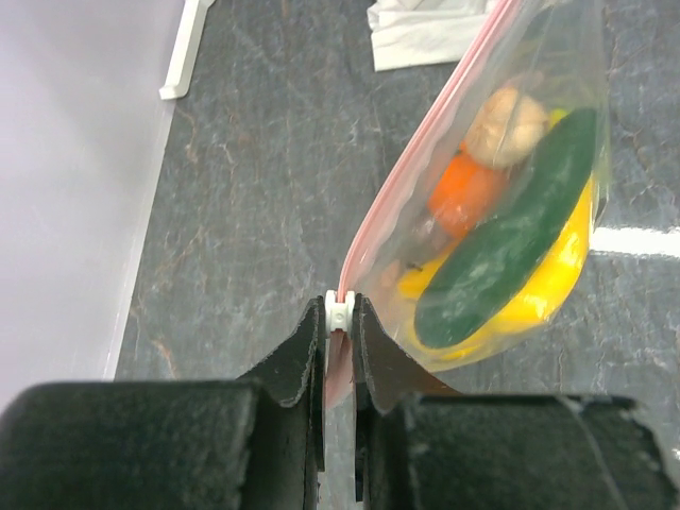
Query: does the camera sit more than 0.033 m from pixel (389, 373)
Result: Yes
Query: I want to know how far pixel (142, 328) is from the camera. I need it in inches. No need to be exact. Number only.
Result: 22
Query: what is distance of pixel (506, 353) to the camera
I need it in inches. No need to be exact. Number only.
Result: 15
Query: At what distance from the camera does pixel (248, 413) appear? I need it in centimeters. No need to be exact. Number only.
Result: 4
